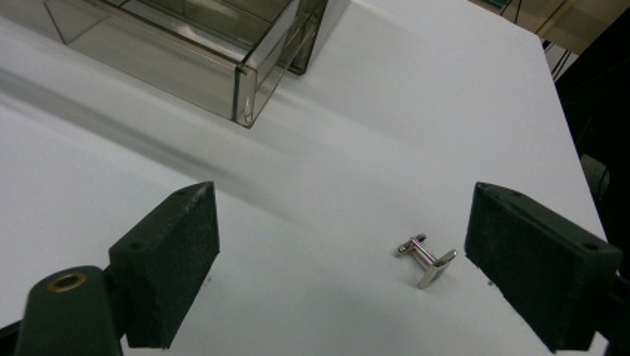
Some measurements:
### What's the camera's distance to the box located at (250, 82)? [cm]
11

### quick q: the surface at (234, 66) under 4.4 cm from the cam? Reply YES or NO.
NO

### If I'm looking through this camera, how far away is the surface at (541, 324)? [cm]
7

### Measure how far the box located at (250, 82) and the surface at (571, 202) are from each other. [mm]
214

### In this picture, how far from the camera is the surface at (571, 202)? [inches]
8

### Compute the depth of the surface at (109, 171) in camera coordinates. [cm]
13

